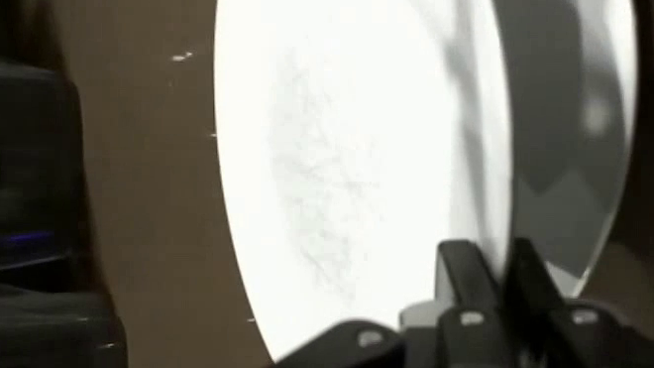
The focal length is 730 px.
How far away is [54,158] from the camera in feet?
1.858

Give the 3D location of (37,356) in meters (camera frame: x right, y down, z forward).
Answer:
(-0.195, 0.116, 0.493)

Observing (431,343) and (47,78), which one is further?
(47,78)

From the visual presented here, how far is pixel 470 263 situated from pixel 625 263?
6.0 centimetres

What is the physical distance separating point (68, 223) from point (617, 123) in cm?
49.8

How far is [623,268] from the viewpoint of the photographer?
0.188 m

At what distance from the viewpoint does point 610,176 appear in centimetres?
17.1

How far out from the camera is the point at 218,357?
39.2 cm

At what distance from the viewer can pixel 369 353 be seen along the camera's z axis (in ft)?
0.375

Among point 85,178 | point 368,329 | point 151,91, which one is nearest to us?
point 368,329

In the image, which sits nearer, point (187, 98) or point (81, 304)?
point (187, 98)

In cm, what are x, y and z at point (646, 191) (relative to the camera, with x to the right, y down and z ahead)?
(8.2, 0.2, 18.2)

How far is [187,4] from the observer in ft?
1.302

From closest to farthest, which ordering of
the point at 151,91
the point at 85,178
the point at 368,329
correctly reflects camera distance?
the point at 368,329 → the point at 151,91 → the point at 85,178

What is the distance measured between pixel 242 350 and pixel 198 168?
10.1cm

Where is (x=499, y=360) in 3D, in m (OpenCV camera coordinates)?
(0.027, 0.028, 0.111)

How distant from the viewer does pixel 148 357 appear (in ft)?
1.576

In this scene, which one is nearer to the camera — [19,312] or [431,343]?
[431,343]

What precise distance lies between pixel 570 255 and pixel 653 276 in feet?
0.093

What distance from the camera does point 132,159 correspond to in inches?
18.86

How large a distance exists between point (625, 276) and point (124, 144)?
37.0 cm

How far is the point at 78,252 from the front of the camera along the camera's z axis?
1.907 ft

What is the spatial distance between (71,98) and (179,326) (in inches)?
8.81
